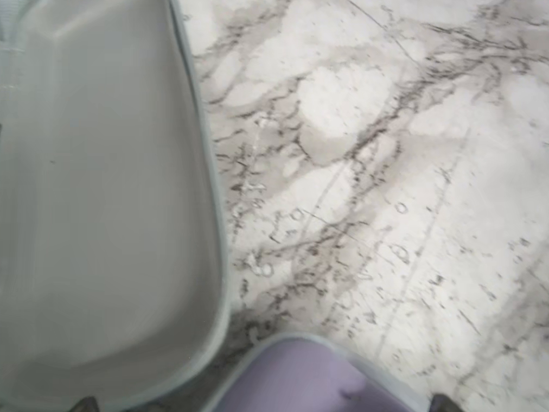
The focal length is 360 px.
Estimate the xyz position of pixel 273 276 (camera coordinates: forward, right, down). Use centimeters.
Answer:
(14.5, -0.1, 2.6)

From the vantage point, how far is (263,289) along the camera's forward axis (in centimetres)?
14.1

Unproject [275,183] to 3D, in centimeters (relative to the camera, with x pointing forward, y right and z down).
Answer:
(16.3, 0.0, -0.9)

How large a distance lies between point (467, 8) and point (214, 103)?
0.201 metres

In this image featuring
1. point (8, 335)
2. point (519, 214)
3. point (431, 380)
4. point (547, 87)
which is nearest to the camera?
point (8, 335)

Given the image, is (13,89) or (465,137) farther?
(465,137)

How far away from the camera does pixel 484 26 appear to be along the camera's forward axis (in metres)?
0.255

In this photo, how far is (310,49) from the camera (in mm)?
207

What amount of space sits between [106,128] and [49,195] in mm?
35

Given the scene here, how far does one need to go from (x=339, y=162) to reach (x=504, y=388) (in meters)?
0.109

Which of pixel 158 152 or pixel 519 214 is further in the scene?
pixel 519 214

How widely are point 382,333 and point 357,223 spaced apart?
0.145ft

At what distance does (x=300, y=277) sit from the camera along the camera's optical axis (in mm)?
147

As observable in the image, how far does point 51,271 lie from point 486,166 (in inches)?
8.21

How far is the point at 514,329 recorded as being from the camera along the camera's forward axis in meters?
0.161

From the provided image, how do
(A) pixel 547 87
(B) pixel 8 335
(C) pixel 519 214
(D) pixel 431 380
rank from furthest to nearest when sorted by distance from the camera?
(A) pixel 547 87
(C) pixel 519 214
(D) pixel 431 380
(B) pixel 8 335

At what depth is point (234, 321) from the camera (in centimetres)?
13.4

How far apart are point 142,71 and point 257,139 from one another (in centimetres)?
6.0

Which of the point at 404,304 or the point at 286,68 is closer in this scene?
the point at 404,304

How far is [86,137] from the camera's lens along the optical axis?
14.9cm

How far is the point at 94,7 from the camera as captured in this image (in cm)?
17.4

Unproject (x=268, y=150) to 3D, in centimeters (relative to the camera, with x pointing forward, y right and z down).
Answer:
(17.0, -0.3, -2.4)

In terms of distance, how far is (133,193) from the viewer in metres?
0.142
